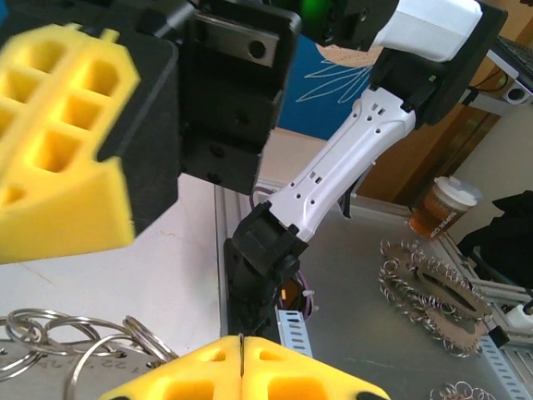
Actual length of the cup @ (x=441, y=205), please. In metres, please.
0.14 metres
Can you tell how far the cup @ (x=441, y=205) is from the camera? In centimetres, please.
78 centimetres
